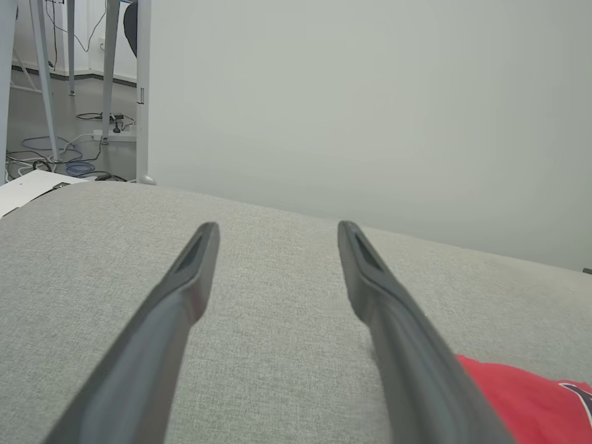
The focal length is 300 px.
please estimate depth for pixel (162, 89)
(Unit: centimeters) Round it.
Its depth is about 63 centimeters.
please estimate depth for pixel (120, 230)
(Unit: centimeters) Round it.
Its depth is about 35 centimeters.
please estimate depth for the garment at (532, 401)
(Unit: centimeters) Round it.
Its depth is about 24 centimeters.
